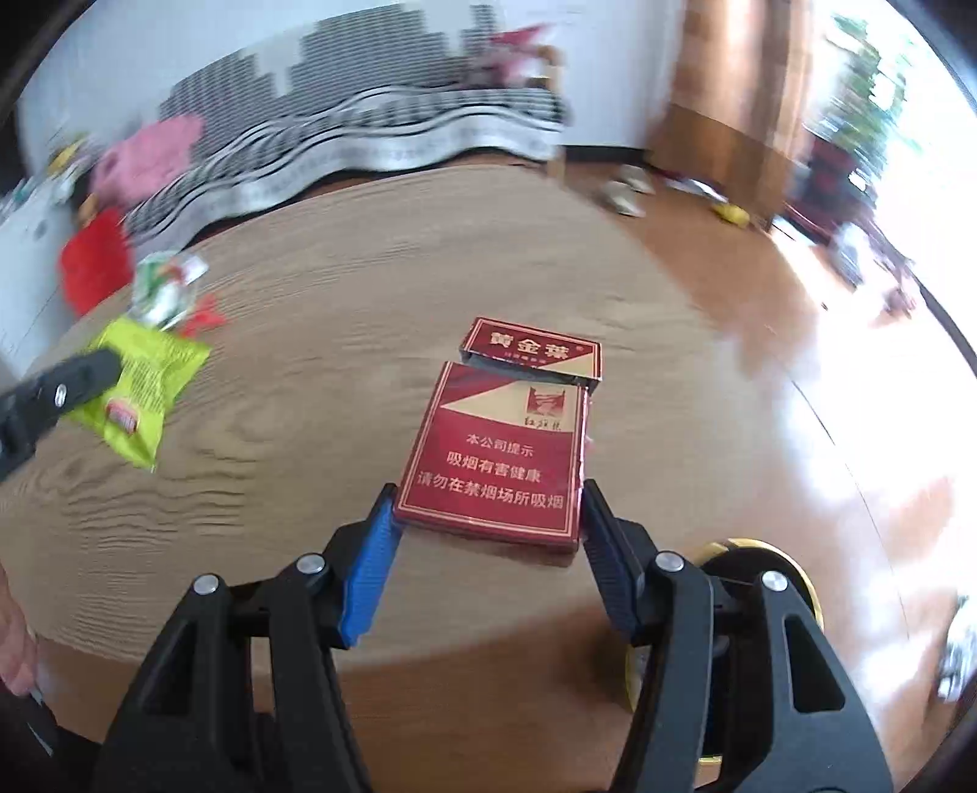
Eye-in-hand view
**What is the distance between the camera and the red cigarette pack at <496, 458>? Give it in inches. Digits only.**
4.6

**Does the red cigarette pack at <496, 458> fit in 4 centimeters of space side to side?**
No

